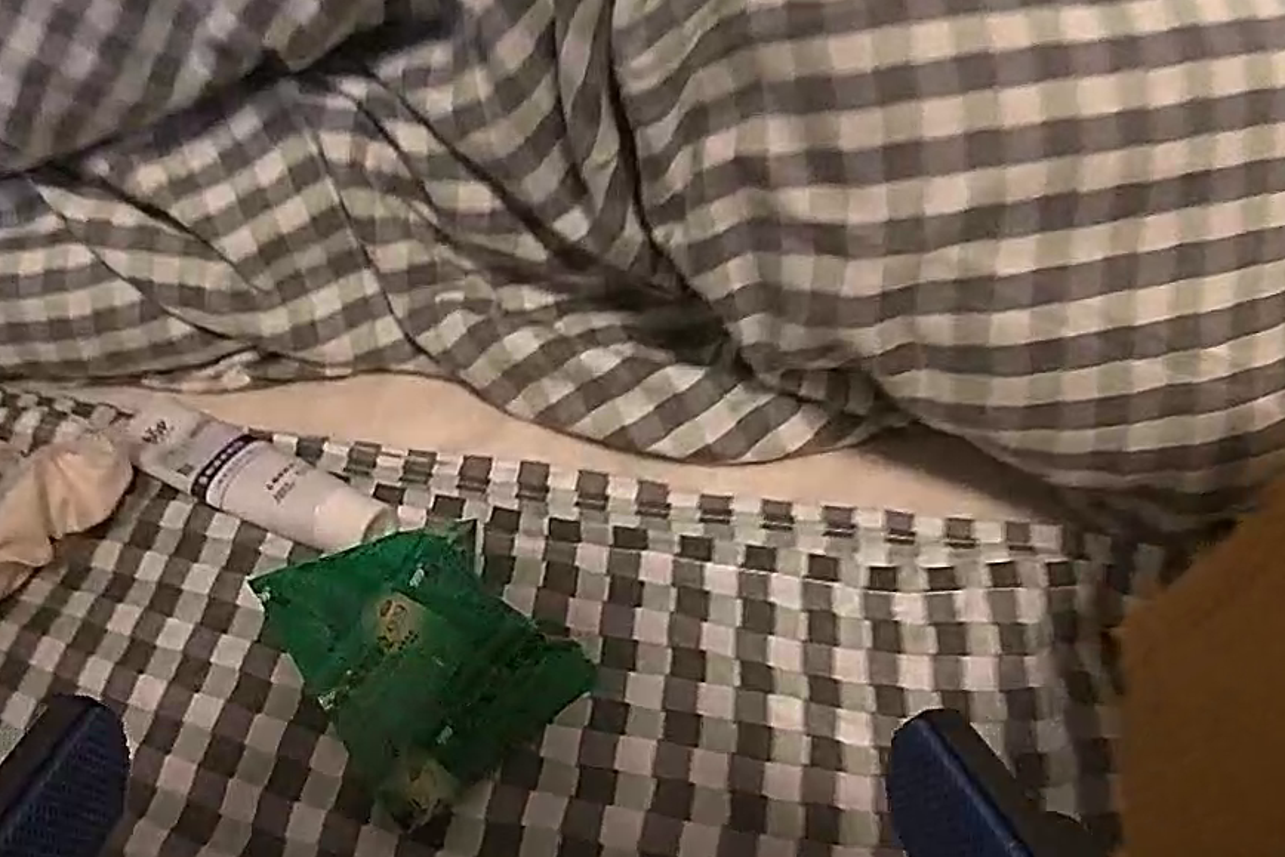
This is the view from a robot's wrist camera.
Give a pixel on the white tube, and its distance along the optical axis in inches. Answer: (259, 477), 10.6 inches
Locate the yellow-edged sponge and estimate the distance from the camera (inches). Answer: The camera can't see the yellow-edged sponge from here.
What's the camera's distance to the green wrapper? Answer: 8.4 inches.
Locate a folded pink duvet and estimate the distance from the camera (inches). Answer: This photo doesn't show any folded pink duvet.
